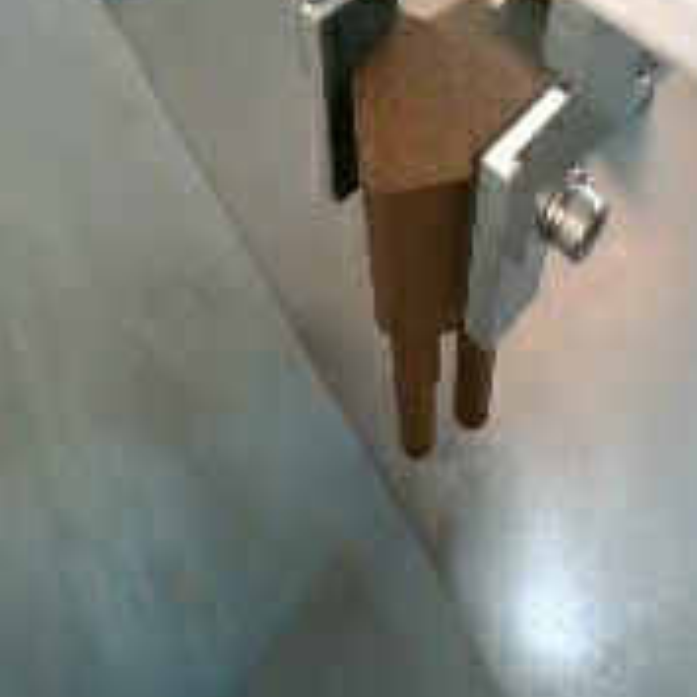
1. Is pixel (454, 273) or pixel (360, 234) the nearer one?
Pixel (454, 273) is closer to the camera.
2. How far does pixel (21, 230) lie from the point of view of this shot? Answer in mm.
I'd say 222 millimeters.
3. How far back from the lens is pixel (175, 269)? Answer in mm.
I'd say 258 millimeters.
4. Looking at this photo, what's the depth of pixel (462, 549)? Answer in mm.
236 millimeters from the camera.
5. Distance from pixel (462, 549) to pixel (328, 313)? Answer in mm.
107 millimeters or so.
